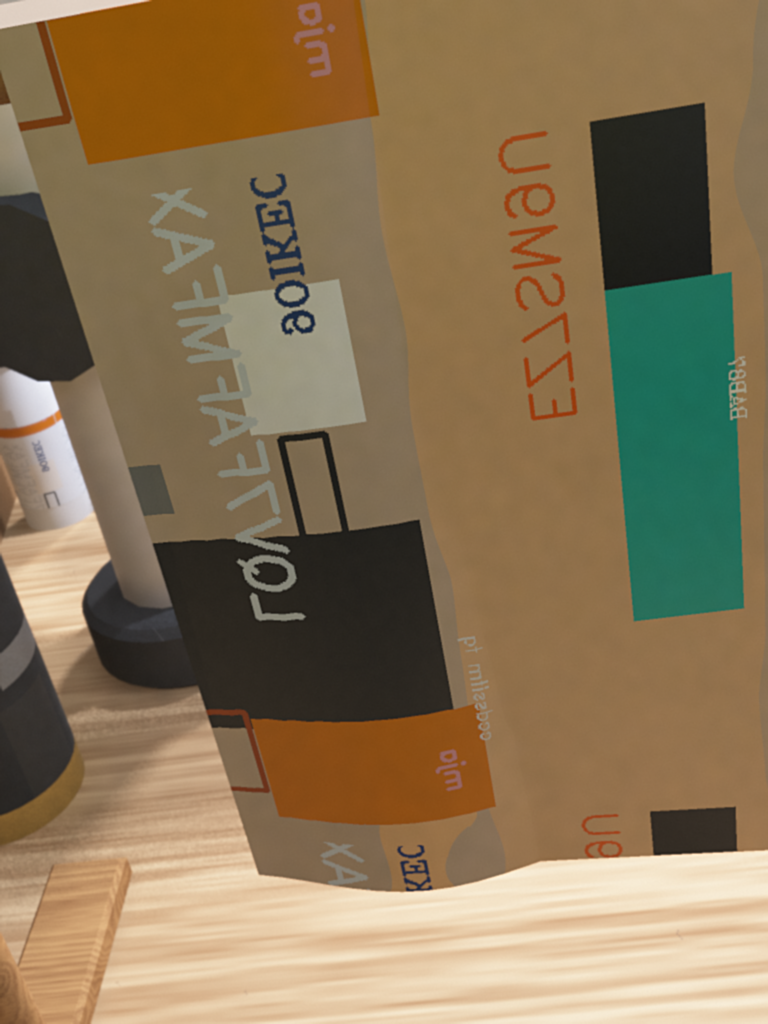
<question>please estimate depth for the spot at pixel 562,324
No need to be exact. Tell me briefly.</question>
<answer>The camera is 245 mm from the spot at pixel 562,324.</answer>
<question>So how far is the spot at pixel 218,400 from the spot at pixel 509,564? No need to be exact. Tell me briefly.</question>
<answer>Roughly 75 mm.</answer>
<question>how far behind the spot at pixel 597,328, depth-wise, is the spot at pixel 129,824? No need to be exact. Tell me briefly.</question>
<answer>Roughly 247 mm.</answer>
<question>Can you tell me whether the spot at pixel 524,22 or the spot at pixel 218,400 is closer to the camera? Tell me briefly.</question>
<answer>The spot at pixel 524,22 is nearer.</answer>
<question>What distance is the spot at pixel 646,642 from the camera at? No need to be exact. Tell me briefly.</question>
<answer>I'd estimate 282 mm.</answer>
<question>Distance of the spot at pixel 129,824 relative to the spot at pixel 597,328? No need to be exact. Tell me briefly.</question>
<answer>roughly 332 mm</answer>
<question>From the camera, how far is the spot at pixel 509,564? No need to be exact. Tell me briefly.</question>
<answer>That's 274 mm.</answer>
